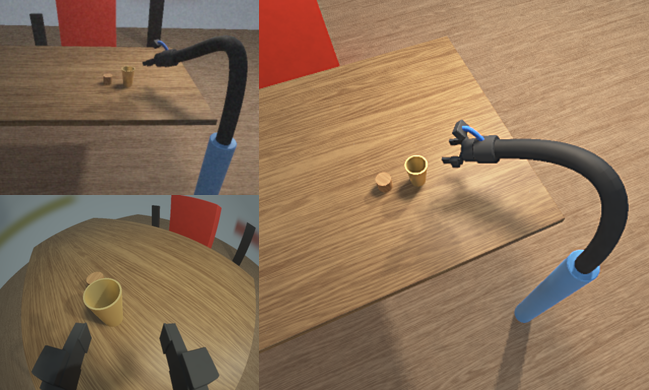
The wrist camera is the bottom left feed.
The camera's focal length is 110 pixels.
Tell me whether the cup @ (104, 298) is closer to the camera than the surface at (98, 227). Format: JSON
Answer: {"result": true}
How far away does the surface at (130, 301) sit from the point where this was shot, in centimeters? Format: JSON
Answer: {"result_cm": 26}
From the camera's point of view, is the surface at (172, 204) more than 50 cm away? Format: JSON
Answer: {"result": true}
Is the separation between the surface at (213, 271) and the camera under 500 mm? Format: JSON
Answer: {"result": true}
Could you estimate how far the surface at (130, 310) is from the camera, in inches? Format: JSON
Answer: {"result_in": 10}
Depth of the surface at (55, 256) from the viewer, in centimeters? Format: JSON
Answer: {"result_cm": 50}
